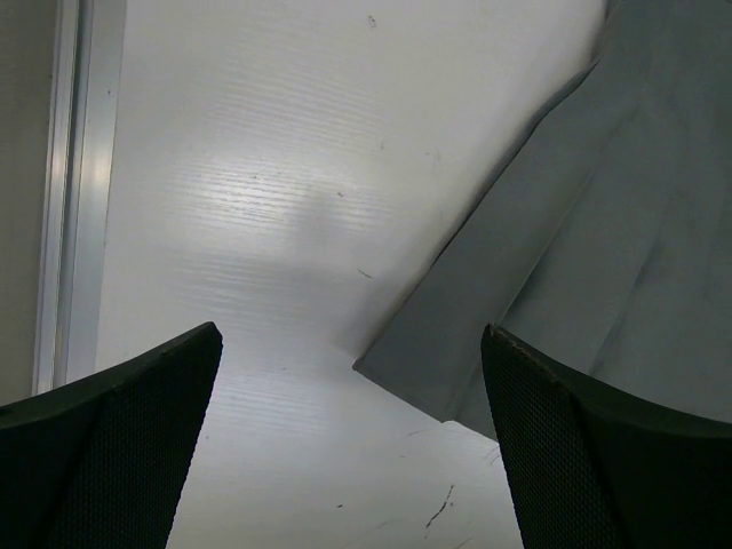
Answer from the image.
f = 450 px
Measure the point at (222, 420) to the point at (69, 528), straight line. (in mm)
That's roughly 258mm.
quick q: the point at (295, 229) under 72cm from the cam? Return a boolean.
True
